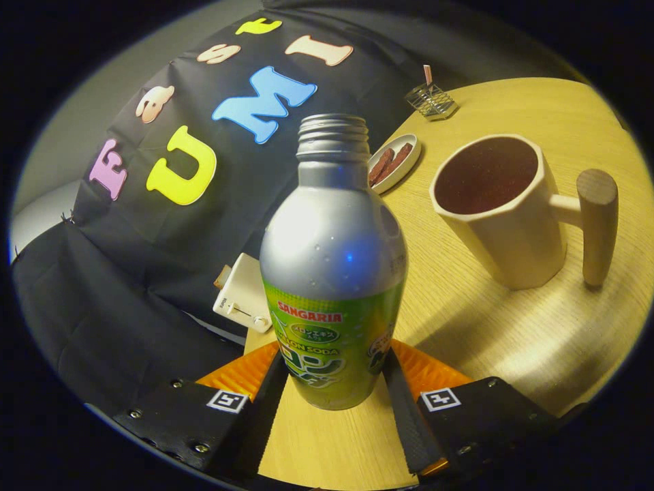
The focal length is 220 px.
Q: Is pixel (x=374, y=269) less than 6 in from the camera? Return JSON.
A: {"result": true}
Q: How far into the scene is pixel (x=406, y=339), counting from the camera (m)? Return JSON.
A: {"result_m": 0.22}
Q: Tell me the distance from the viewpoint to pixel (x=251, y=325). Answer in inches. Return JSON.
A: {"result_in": 19}
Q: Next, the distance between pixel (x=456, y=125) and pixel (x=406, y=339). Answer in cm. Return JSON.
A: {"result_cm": 52}
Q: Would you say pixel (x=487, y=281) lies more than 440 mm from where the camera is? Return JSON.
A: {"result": false}
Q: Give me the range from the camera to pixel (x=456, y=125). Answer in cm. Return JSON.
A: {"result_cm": 39}
